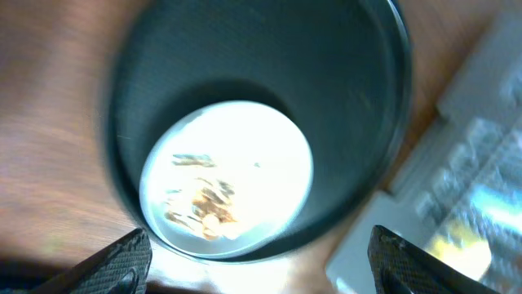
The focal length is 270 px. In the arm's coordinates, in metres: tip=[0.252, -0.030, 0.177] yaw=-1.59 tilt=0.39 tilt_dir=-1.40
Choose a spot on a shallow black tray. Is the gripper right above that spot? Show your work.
Shallow black tray: at (308, 56)
Spot straight below the gripper: (189, 114)
Offset right in the picture: about 0.129 m
Offset up in the picture: about 0.050 m
Picture right, in the arm's axes = (cos(yaw), sin(yaw)) = (cos(-1.59), sin(-1.59)) = (-0.019, -1.000)
Picture up, in the arm's axes = (-sin(yaw), cos(yaw)) = (1.000, -0.019)
Move = offset right * picture right + offset up * picture up = 0.129 * (-0.019, -1.000) + 0.050 * (1.000, -0.019) = (0.048, -0.130) m
New position = tip + move = (0.252, -0.030) + (0.048, -0.130) = (0.300, -0.160) m
Length of the move = sqrt(0.048^2 + (-0.130)^2) = 0.139 m
Lined up (within 0.02 m)? 0.139 >= 0.02, so no
